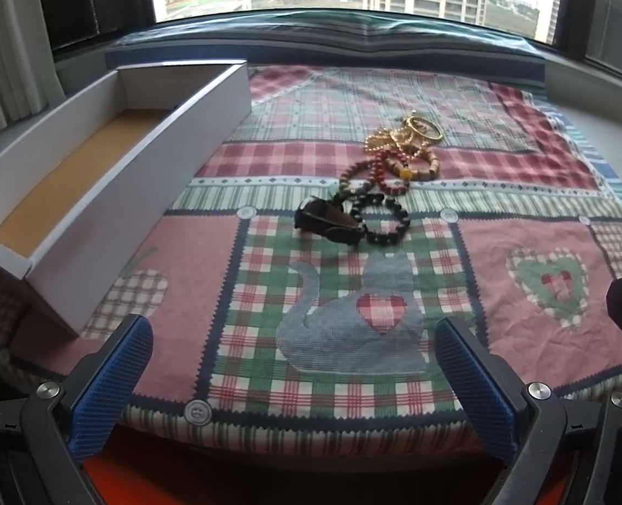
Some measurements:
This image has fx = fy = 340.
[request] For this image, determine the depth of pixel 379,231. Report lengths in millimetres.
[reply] 366 mm
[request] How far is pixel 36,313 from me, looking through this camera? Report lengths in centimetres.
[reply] 27.7 cm
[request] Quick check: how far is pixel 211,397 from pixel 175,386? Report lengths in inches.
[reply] 1.3 in
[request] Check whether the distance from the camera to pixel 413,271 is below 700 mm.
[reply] yes
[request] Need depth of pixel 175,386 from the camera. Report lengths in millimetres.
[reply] 245 mm
